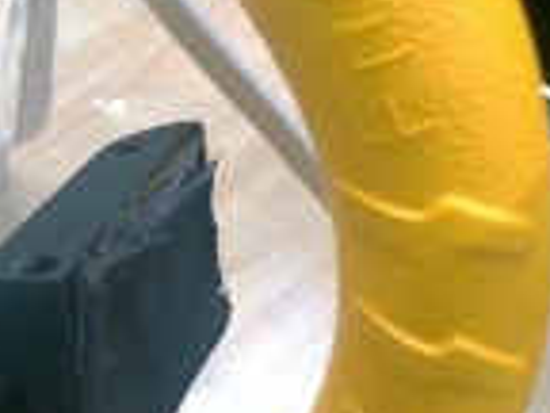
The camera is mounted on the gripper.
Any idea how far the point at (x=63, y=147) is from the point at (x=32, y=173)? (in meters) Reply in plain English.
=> Looks like 0.021 meters.
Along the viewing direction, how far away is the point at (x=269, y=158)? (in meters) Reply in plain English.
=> It's roughly 0.427 meters from the lens.
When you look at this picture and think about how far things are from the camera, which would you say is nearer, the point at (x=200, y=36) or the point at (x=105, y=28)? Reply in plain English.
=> Looks like the point at (x=200, y=36).
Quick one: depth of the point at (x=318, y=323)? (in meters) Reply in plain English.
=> I'd estimate 0.362 meters.
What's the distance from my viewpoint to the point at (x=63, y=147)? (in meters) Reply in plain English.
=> 0.410 meters, roughly.
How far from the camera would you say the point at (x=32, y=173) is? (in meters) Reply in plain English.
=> Close to 0.396 meters.
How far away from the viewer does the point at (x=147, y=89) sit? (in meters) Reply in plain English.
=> Maybe 0.449 meters.
